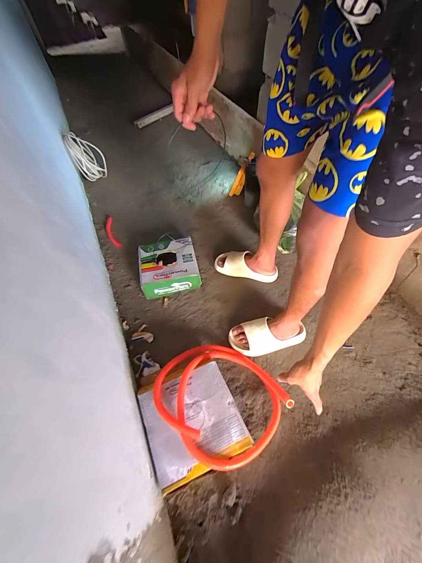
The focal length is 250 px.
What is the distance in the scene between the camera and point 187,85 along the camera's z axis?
43.0cm

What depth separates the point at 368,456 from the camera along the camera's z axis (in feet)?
2.136

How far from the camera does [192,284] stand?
0.994 metres

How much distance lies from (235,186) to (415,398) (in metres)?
1.086

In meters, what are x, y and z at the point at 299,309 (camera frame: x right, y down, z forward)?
(0.251, 0.079, 0.714)

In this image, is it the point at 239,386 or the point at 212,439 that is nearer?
the point at 212,439

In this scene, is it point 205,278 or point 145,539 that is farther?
point 205,278

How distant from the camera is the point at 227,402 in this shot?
0.715m

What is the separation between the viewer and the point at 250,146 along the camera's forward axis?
1.345 metres

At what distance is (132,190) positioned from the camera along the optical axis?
1441 mm

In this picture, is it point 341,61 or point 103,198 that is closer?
point 341,61

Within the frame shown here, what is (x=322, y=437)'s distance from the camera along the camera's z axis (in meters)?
0.706

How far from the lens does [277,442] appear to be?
28.43 inches

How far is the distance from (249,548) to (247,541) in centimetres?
1.1

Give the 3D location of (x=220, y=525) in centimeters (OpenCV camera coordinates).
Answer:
(2.3, 59.6, 61.9)

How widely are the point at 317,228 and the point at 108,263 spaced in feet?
3.052

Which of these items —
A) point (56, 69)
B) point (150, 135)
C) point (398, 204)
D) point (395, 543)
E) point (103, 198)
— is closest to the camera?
point (398, 204)

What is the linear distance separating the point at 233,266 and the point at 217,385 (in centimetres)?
45.9

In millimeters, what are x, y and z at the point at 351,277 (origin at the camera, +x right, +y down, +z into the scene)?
(181, -5, 325)

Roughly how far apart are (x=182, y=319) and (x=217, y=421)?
38.8 cm

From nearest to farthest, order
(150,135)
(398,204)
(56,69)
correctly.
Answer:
(398,204) < (150,135) < (56,69)

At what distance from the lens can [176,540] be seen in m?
0.598

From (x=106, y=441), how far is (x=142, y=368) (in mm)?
390
